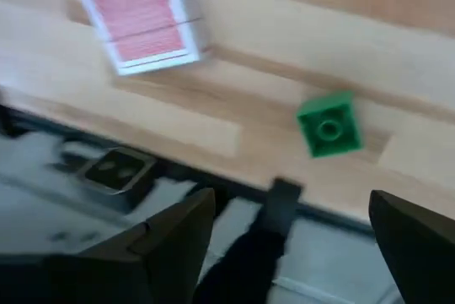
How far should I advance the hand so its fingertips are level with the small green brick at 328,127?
about 2.7 in

